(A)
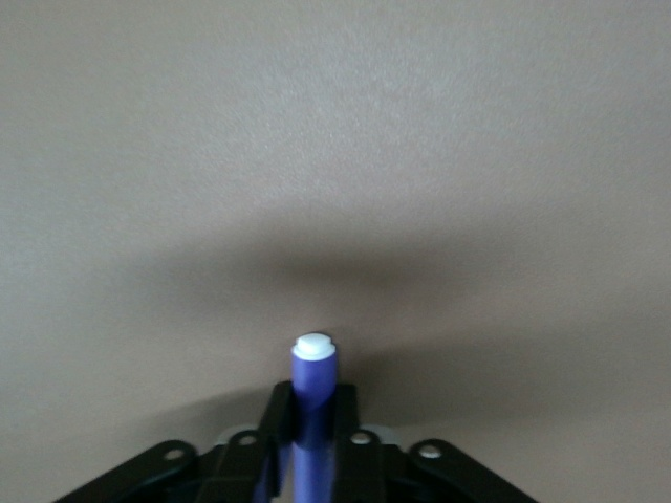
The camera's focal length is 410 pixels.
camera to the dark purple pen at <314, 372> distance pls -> Estimated at 0.142 meters.
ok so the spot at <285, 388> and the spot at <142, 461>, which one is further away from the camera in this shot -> The spot at <285, 388>, it's more distant.
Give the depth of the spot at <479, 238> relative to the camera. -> Looks like 0.139 meters.
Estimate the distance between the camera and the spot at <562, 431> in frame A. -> I'd say 0.153 meters.
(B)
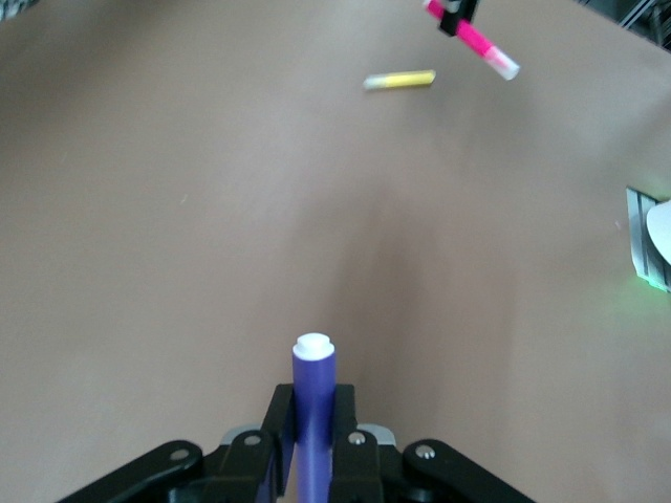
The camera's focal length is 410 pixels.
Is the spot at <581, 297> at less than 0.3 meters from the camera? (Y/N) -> N
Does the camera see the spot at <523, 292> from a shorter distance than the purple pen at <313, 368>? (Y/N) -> N
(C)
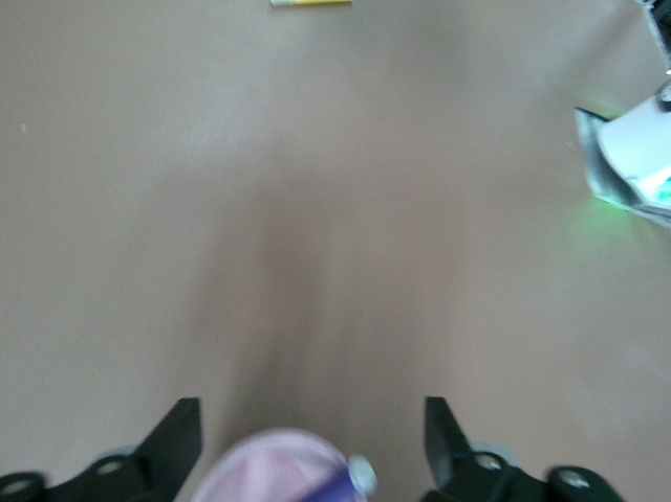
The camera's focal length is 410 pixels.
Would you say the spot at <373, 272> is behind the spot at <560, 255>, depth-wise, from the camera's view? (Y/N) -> N
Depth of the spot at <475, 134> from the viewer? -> 0.501 meters.
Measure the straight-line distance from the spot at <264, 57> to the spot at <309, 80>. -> The distance is about 0.056 meters.
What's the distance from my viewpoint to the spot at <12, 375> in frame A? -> Close to 0.150 meters.
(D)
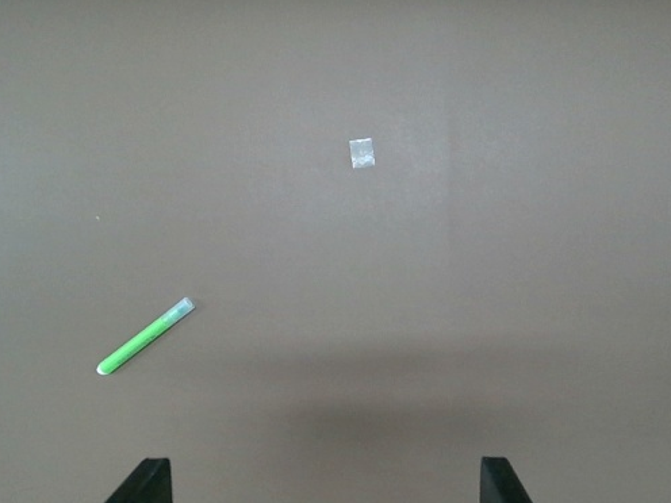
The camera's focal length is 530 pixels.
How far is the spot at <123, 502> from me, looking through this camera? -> Approximately 0.125 meters.
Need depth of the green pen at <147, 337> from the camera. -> I'd say 0.575 meters.
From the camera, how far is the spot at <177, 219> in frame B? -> It's roughly 0.425 meters from the lens.
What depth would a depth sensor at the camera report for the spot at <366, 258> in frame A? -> The camera is 0.140 meters from the spot at <366, 258> in frame A.
